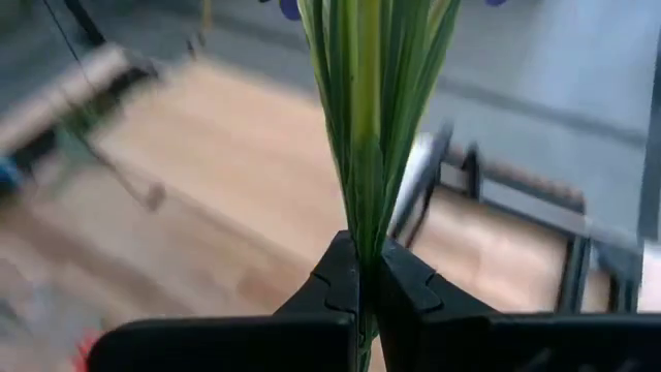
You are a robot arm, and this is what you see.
depth to pixel <217, 31>	2.34 m
pixel <33, 116> farther than pixel <246, 104> by	0.20 m
true distance pixel <232, 347> to pixel <33, 116>	0.85 m
